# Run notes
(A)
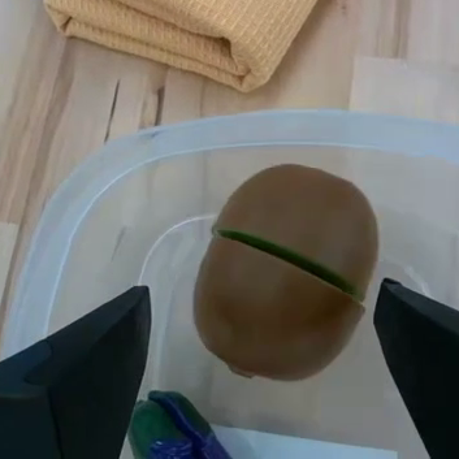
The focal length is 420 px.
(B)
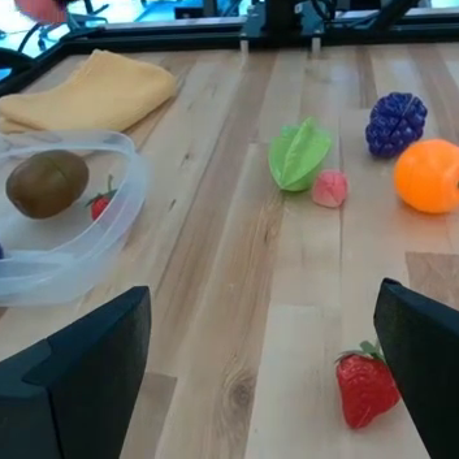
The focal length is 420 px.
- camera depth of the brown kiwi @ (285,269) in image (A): 4.4 inches
